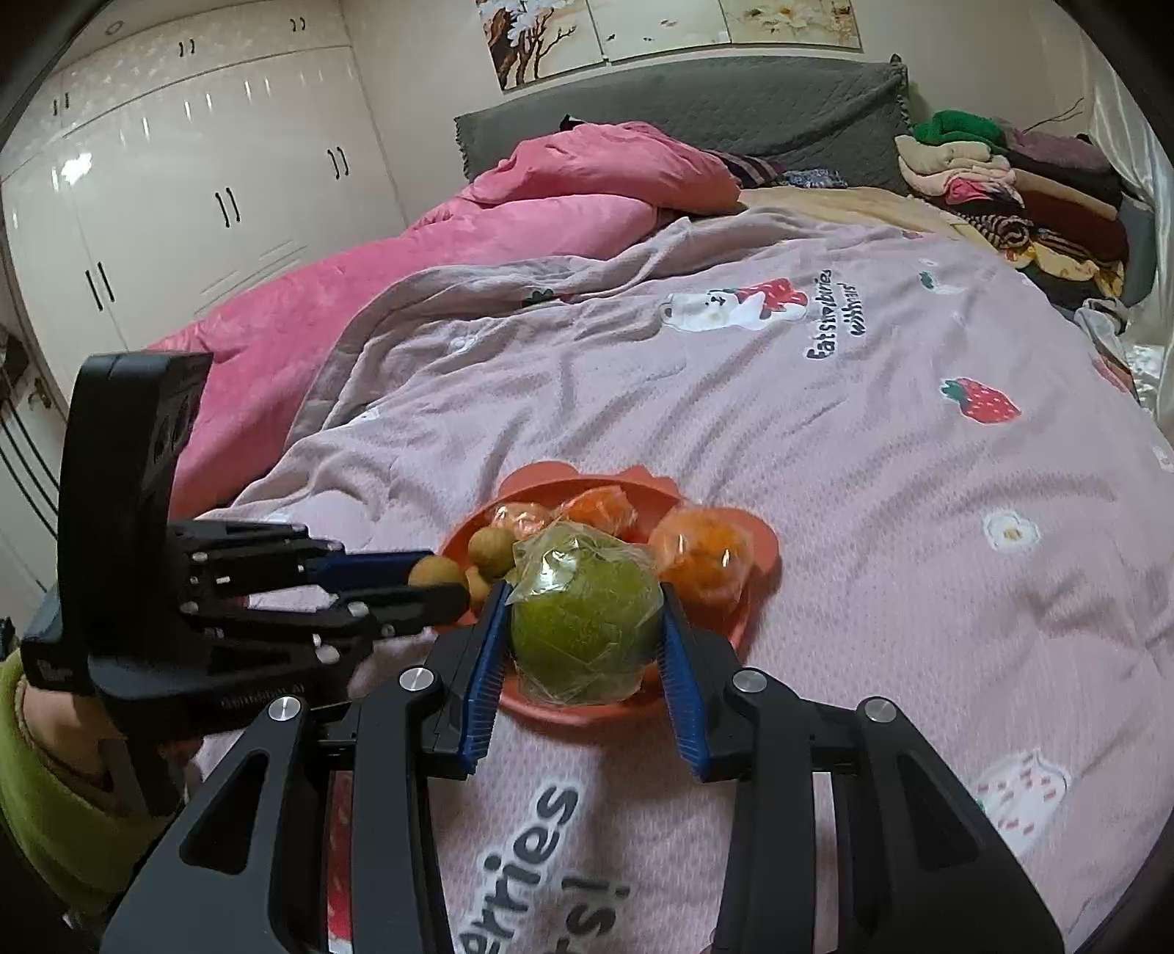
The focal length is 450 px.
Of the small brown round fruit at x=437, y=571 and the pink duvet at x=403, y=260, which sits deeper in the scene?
the pink duvet

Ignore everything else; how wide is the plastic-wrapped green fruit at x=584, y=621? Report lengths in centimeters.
3.6 cm

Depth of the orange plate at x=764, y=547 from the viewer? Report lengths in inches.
7.5 in

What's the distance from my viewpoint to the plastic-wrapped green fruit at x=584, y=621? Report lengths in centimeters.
9.7 cm

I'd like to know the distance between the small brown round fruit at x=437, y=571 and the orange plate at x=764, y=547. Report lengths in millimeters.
142 mm

